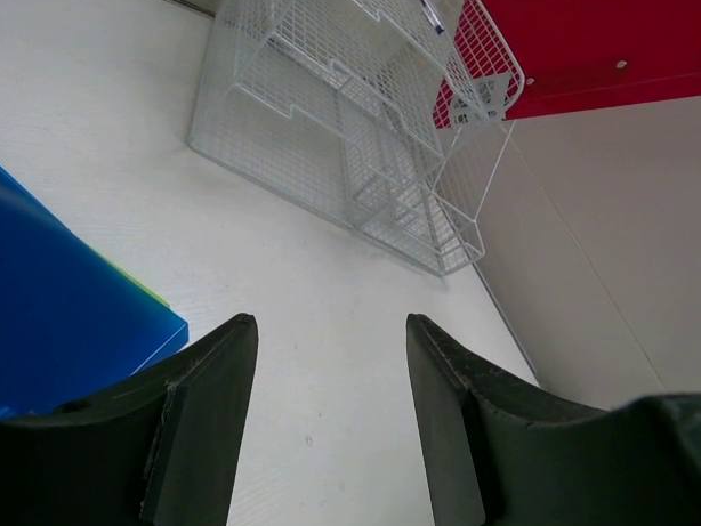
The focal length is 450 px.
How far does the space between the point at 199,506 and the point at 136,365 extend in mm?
218

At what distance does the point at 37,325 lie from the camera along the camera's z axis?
259 millimetres

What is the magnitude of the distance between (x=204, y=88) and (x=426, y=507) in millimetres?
498

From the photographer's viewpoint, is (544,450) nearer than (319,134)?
Yes

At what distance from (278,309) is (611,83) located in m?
0.377

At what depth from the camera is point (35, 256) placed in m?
0.284

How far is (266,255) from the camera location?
44.2cm

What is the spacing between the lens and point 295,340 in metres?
0.410

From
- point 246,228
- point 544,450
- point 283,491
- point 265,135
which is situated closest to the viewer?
point 544,450

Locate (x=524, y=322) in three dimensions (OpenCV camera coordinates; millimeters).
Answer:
(308, 105, 788)

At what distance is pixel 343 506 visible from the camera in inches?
13.86

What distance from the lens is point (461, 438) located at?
8.0 cm

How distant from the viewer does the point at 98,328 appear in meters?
0.280

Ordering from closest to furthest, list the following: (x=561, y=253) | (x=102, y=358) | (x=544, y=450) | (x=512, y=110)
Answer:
1. (x=544, y=450)
2. (x=102, y=358)
3. (x=512, y=110)
4. (x=561, y=253)

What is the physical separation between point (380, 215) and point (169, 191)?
309mm

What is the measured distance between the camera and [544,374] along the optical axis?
2.530 feet

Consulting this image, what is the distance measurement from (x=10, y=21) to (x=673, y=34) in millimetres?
574

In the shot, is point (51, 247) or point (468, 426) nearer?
point (468, 426)

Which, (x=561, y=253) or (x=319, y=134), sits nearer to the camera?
(x=319, y=134)

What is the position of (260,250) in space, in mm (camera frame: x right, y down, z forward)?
(-88, -12, 441)

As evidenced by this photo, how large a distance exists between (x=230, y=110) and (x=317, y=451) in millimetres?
387

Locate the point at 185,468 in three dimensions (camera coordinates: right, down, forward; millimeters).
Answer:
(-32, 40, 84)

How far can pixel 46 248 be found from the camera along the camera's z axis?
0.292 m
